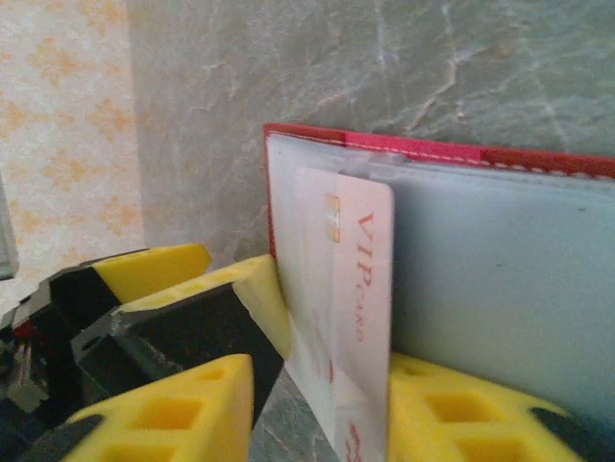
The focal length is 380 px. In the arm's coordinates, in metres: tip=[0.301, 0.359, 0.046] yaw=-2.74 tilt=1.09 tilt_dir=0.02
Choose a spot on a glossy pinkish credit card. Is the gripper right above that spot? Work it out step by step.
Glossy pinkish credit card: at (363, 289)
Where the gripper would land: (343, 360)
Offset right in the picture ≈ 0.010 m
Offset up in the picture ≈ 0.022 m
Picture right, in the arm's axes = (cos(yaw), sin(yaw)) = (cos(-2.74), sin(-2.74)) = (-0.920, -0.391)
Picture up, in the arm's axes = (-sin(yaw), cos(yaw)) = (0.391, -0.920)
Move = offset right × picture right + offset up × picture up = 0.010 × (-0.920, -0.391) + 0.022 × (0.391, -0.920) = (-0.001, -0.024) m
Goal = tip + move = (0.301, 0.359) + (-0.001, -0.024) = (0.300, 0.335) m
Length of the move = √((-0.001)² + (-0.024)²) = 0.024 m
Lined up (within 0.02 m)? 0.024 ≥ 0.02, so no
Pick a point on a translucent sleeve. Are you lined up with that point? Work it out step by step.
Translucent sleeve: at (500, 289)
Where the gripper would land: (343, 360)
Offset right in the picture ≈ 0.036 m
Offset up in the picture ≈ 0.026 m
Picture right, in the arm's axes = (cos(yaw), sin(yaw)) = (cos(-2.74), sin(-2.74)) = (-0.920, -0.391)
Picture up, in the arm's axes = (-sin(yaw), cos(yaw)) = (0.391, -0.920)
Move = offset right × picture right + offset up × picture up = 0.036 × (-0.920, -0.391) + 0.026 × (0.391, -0.920) = (-0.023, -0.038) m
Goal = tip + move = (0.301, 0.359) + (-0.023, -0.038) = (0.278, 0.321) m
Length of the move = √((-0.023)² + (-0.038)²) = 0.044 m
Lined up (within 0.02 m)? 0.044 ≥ 0.02, so no
